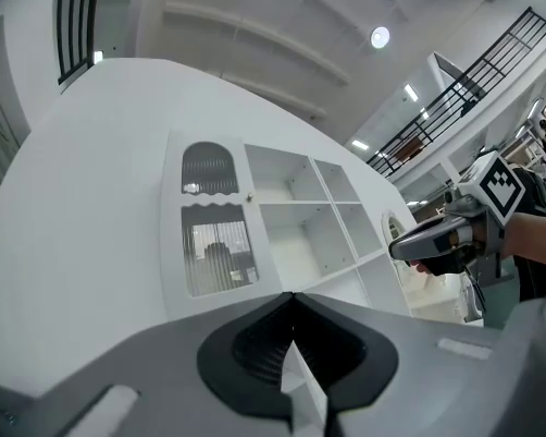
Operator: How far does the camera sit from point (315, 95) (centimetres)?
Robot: That's 405.9 cm.
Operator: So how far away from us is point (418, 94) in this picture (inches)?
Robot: The camera is 128.3 in from point (418, 94).
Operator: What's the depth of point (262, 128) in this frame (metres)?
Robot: Its depth is about 1.230 m.
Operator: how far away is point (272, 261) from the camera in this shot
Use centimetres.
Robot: 47.4 cm from the camera.
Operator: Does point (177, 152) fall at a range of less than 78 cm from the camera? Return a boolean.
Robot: true
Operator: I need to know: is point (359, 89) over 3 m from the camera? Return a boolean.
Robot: true
